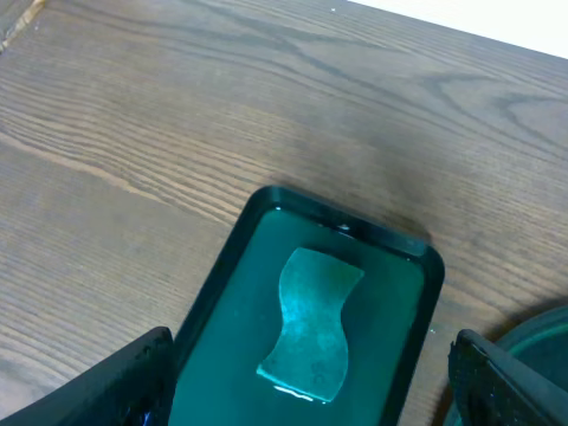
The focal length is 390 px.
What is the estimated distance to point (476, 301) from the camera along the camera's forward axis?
1.140 feet

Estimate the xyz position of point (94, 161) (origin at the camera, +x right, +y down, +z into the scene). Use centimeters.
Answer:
(-20.9, -5.7, 43.9)

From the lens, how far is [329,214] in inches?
14.53

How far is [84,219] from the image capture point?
41.2 centimetres

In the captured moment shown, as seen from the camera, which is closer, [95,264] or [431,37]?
[95,264]

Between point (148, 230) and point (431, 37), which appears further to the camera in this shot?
point (431, 37)

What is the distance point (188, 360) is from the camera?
34.5cm

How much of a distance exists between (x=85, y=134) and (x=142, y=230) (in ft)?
0.476

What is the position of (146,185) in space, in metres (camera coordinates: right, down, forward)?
(-0.146, -0.030, 0.423)

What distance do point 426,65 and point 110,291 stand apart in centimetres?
43.4

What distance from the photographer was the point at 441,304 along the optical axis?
0.349 m

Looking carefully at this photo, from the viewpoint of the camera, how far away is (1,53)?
0.512 metres

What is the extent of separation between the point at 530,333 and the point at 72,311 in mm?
423

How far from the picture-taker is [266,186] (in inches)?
14.88

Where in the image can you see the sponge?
(312, 318)

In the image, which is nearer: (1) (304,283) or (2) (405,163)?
(1) (304,283)

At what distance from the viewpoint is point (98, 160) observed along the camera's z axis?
0.440 metres

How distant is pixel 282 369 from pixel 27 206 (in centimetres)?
32.0
